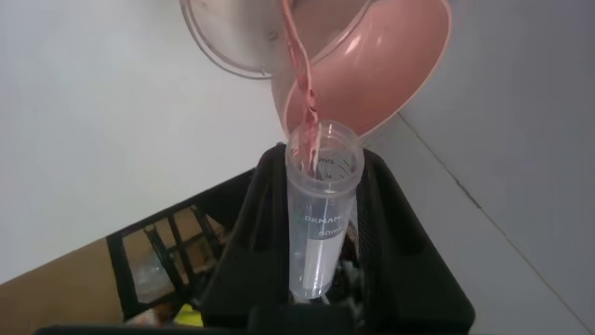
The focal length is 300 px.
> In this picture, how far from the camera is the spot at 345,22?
About 17.7 cm
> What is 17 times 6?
17 times 6 is 102.
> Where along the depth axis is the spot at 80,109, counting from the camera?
About 21.3 cm
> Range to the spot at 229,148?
About 33.9 cm
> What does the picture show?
A black gripper holds a clear plastic tube near pink, rounded containers on a white surface, with a dark divided tray or rack off to one side.
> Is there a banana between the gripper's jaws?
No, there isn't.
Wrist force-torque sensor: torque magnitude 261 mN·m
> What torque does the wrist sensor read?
The wrist sensor reads 261 mN·m.
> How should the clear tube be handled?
Grip it gently and keep it upright so that nothing spills and the plastic isn't crushed.
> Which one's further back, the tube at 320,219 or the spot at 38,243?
The spot at 38,243
